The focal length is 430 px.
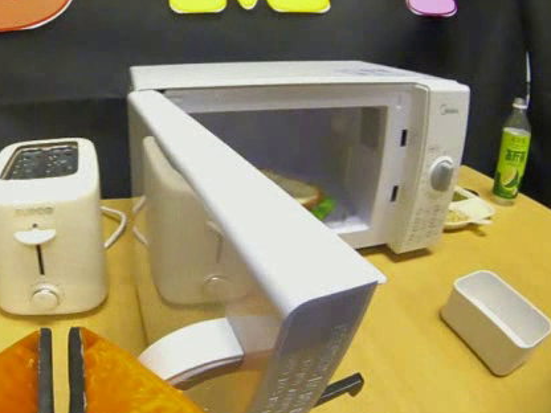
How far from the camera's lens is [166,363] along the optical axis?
5.62 inches

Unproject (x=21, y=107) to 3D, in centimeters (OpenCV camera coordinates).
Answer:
(-42.6, -19.3, 60.7)

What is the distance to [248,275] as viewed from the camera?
133 millimetres

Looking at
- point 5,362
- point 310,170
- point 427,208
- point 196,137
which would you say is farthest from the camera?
point 310,170

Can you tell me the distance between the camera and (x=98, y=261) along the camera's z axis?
1.262ft

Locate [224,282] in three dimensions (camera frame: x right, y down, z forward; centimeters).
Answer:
(-1.7, 3.1, 15.3)

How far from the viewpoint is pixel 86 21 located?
2.000 feet

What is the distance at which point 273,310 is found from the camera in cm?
12.0

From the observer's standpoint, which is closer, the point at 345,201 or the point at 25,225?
the point at 25,225

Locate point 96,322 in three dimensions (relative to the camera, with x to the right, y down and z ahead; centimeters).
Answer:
(-16.8, 13.7, 38.5)

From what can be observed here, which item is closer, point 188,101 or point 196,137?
point 196,137

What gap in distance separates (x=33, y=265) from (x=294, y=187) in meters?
0.333

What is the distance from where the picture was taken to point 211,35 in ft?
2.369

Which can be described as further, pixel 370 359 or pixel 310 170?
pixel 310 170

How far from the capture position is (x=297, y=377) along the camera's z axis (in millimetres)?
138

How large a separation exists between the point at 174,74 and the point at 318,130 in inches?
9.36

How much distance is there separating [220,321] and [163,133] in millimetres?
133

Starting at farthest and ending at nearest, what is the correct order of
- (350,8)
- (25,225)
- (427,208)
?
(350,8)
(427,208)
(25,225)

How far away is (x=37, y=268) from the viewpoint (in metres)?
0.344

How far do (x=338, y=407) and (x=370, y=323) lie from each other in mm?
123

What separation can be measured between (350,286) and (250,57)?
2.412ft

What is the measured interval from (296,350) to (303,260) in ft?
0.103

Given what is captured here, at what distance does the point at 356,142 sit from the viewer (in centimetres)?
54.3
